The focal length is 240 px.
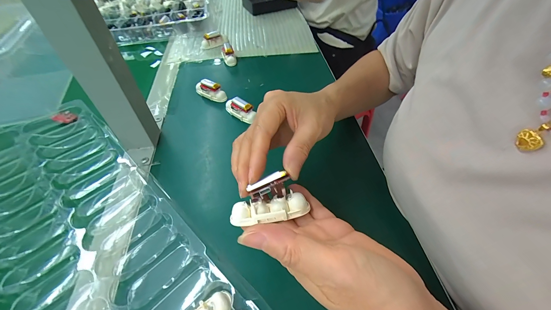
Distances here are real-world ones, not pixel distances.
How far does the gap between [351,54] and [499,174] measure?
691 millimetres

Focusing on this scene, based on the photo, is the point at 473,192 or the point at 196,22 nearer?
the point at 473,192

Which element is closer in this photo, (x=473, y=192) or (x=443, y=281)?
(x=473, y=192)

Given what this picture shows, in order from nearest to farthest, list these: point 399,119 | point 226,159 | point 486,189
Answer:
point 486,189, point 399,119, point 226,159

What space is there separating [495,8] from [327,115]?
0.448 ft

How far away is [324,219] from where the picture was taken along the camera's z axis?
0.193 metres

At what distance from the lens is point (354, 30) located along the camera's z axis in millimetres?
702

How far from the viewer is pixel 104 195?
0.951ft

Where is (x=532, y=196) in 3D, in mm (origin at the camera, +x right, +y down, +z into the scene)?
(149, 24, 138)

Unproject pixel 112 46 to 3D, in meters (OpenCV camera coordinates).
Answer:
(-0.171, -0.114, 0.250)

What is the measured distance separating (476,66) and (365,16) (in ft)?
2.073

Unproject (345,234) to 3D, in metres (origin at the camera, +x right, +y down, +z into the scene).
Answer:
(0.053, 0.060, 0.180)

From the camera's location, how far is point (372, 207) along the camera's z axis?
0.299m

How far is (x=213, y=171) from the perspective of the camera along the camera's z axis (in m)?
0.312

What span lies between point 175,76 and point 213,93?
0.124m

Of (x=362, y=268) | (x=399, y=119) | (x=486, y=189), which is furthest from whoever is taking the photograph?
(x=399, y=119)

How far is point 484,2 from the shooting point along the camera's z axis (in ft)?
0.580

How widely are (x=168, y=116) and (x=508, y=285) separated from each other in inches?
16.69

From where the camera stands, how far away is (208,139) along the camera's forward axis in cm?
35.3

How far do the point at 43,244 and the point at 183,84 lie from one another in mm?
304

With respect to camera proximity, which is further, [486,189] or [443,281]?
[443,281]

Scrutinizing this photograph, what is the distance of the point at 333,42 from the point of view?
0.741 meters

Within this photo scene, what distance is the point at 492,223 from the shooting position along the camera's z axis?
6.33 inches
